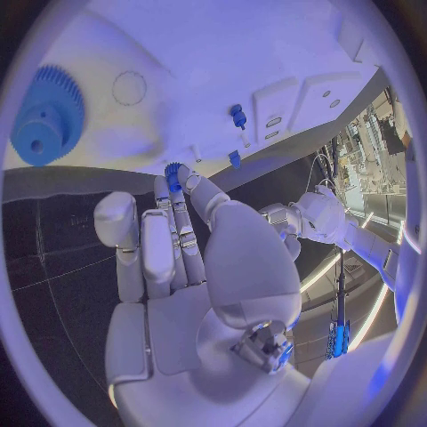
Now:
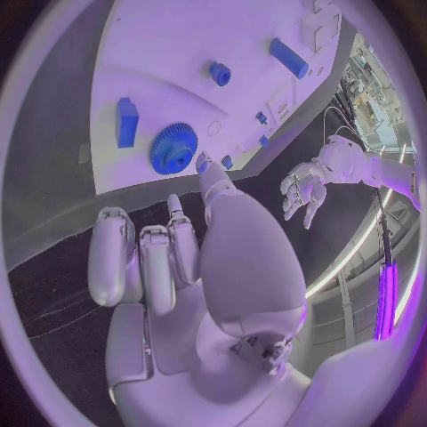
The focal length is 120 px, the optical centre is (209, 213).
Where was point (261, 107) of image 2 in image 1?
[242, 98]
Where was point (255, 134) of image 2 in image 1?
[225, 142]
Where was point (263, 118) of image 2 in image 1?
[241, 118]
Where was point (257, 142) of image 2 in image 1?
[225, 157]
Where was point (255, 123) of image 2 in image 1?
[227, 121]
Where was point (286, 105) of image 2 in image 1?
[280, 121]
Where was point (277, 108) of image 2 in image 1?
[265, 118]
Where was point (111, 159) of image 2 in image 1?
out of view
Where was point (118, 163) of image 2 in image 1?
out of view
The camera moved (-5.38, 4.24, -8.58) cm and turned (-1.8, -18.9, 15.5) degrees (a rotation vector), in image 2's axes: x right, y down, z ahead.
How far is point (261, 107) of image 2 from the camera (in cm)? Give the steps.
Same point in image 1: (242, 98)
Lens distortion: too large to triangulate
Depth by eye ≈ 16.8 cm
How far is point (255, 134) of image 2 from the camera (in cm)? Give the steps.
Same point in image 1: (225, 142)
Lens distortion: too large to triangulate
Depth by eye ≈ 24.9 cm
